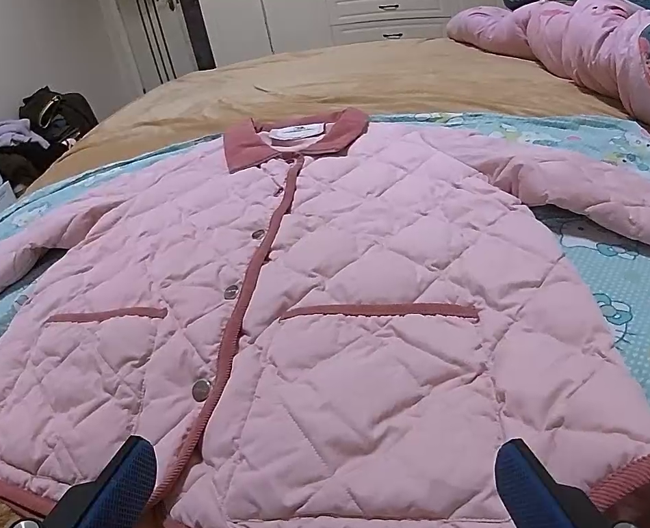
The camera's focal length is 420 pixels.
1. Check which of the spot at (x=272, y=39) and the pink quilted jacket seen at (x=343, y=315) is farther from the camera. Reply in plain English.
the spot at (x=272, y=39)
2. Check which of the spot at (x=305, y=42) and the spot at (x=581, y=230) is farther from the camera. Reply in plain English.
the spot at (x=305, y=42)
3. Check which of the spot at (x=31, y=175) and the spot at (x=547, y=12) is farther from the camera. Reply in plain English.
the spot at (x=31, y=175)
4. Check which of the spot at (x=131, y=76) and the spot at (x=423, y=271) is farther from the camera. Reply in plain English.
the spot at (x=131, y=76)
5. Not the pixel distance, the real one: how far is the spot at (x=581, y=230) from the pink quilted jacket seen at (x=343, y=315) (metres)? Reply in plain English.
Somewhere around 0.29 metres.
6. I'm wondering how far the spot at (x=305, y=42) is from the spot at (x=131, y=76). Measure in metres. Reply in plain English.
Roughly 1.63 metres in a straight line.
